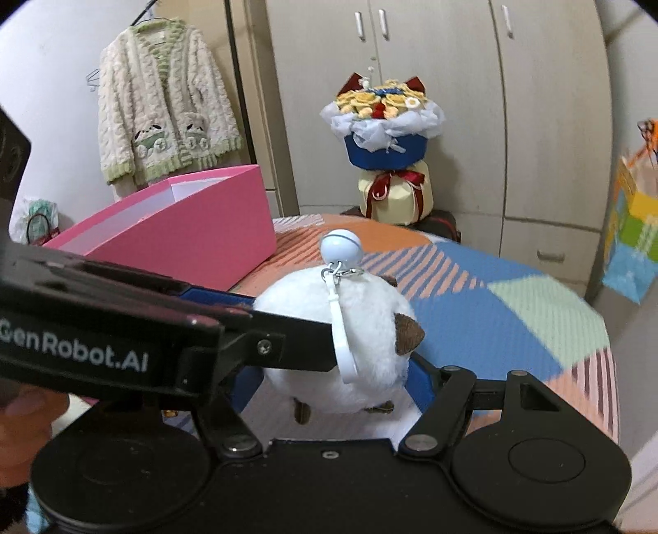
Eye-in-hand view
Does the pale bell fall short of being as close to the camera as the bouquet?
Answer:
No
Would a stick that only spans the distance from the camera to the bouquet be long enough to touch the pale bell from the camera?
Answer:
Yes
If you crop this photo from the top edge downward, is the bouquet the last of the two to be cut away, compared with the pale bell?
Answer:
No
